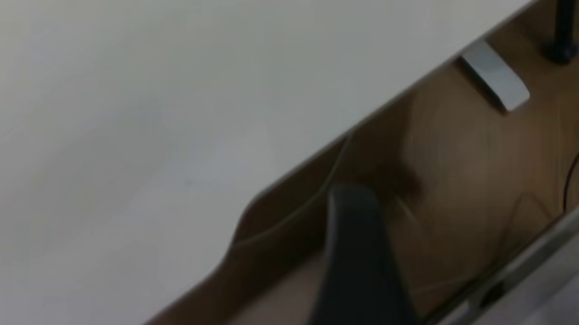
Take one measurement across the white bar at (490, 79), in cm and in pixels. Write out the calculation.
Real size ≈ 7.5 cm
Opposite edges: (481, 89), (507, 64)
Size in the image = √((507 − 481)² + (89 − 64)²) = 36 px
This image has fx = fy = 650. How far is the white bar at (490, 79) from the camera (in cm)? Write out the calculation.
Depth = focal length × real size ÷ size in the image = 650 × 7.5 ÷ 36 = 135.4 cm
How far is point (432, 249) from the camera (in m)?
1.276
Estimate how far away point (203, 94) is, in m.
0.485
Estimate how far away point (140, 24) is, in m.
0.506
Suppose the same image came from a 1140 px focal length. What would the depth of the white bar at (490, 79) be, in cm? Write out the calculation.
Depth = focal length × real size ÷ size in the image = 1140 × 7.5 ÷ 36 = 237.5 cm
